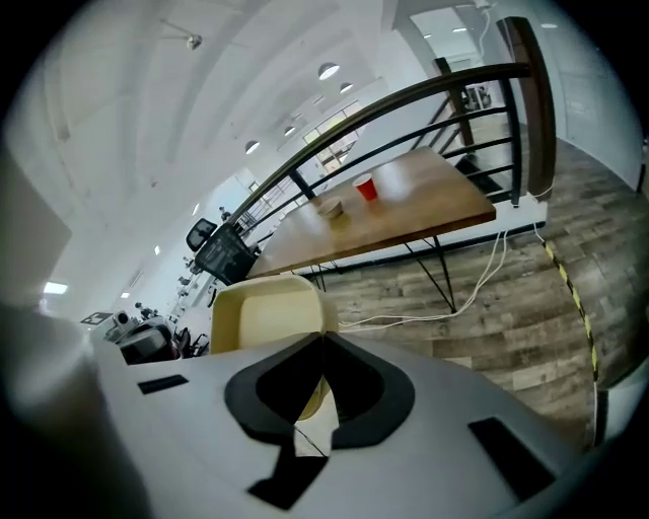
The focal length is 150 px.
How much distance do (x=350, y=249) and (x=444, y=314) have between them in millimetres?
779

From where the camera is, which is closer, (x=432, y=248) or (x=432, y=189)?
(x=432, y=189)

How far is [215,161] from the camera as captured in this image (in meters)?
3.920

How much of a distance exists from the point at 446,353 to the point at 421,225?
76.3 cm

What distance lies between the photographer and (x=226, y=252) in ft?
4.297

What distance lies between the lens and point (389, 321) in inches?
35.22

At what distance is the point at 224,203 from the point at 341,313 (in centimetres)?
633.2

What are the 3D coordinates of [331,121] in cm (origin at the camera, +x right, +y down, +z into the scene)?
(37.8, -564.1, 502.7)

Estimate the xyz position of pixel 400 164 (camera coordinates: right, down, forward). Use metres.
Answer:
(0.327, -0.396, 0.545)

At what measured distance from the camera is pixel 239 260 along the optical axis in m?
1.363

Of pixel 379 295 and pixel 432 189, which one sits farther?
pixel 379 295

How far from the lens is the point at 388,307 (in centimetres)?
95.8

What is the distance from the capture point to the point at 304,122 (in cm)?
508.6

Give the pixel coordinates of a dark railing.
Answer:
[407,95]

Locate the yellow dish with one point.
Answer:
(266, 312)

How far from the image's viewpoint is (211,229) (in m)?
1.231

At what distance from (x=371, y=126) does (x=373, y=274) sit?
1.923m

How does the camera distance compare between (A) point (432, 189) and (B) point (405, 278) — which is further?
(B) point (405, 278)

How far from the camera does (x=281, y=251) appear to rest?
25.37 inches
